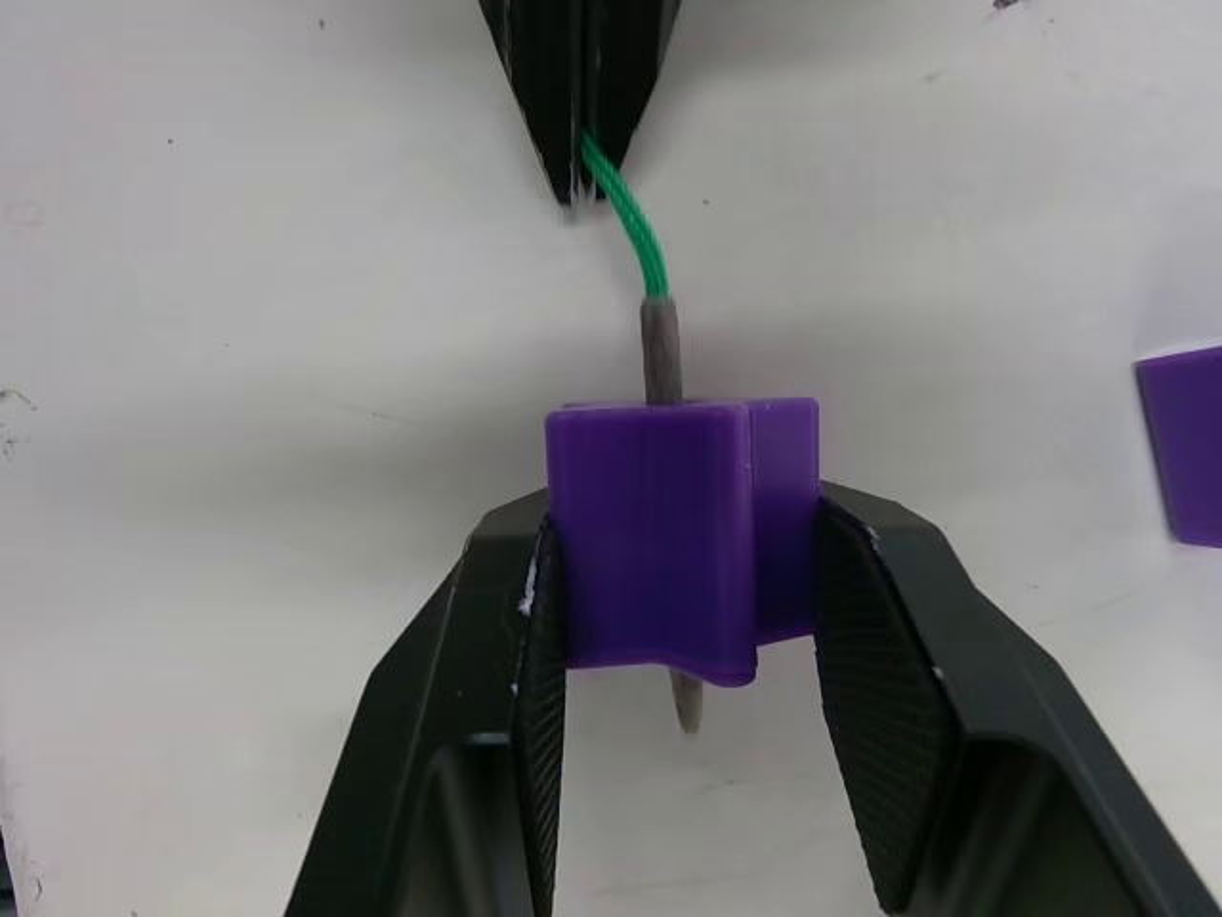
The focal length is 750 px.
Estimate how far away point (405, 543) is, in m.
0.105
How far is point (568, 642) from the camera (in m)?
0.084
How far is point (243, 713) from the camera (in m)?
0.102
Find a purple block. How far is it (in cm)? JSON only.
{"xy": [1180, 383], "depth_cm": 10.7}
